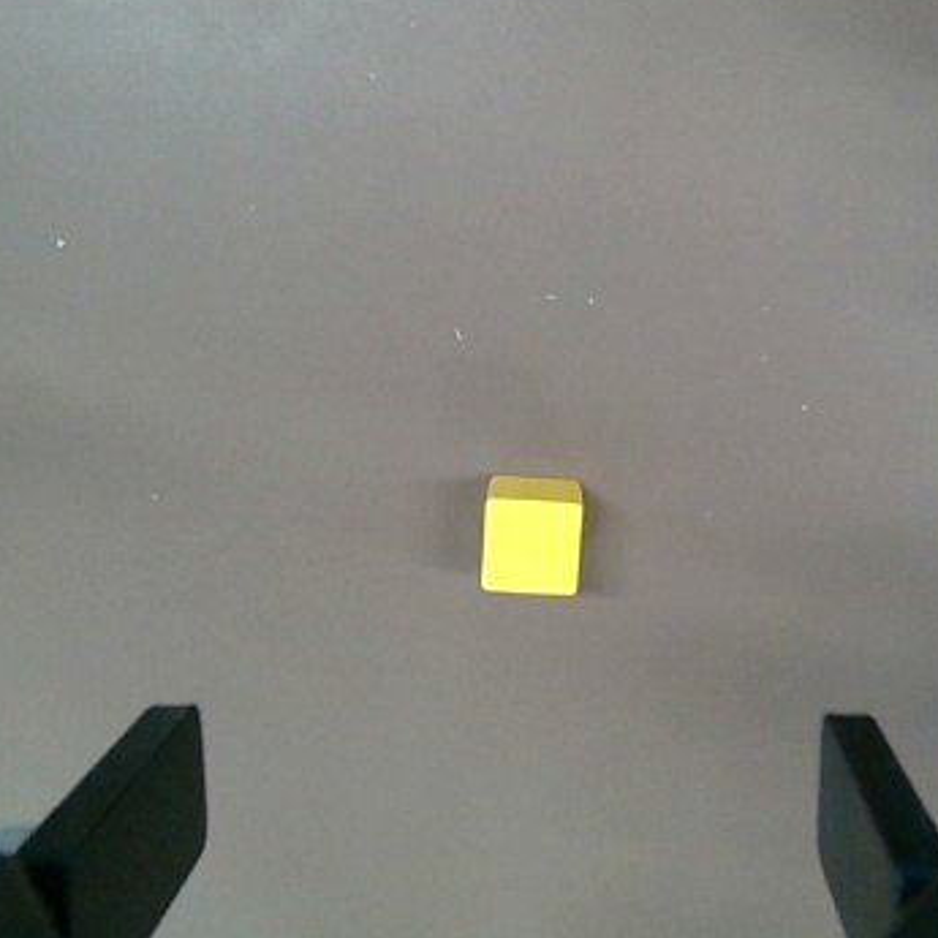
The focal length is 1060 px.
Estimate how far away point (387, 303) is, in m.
0.565
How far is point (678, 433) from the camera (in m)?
0.576
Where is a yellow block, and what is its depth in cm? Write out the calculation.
Location: (534, 517)
Edges: (529, 594), (535, 480)
Apparent size = sqrt((535 - 529)^2 + (594 - 480)^2) = 114 px
Actual size ≈ 5.9 cm
Distance = focal length * actual size / apparent size = 1060 * 5.9 / 114 = 54.9 cm
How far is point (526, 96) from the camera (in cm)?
54.8
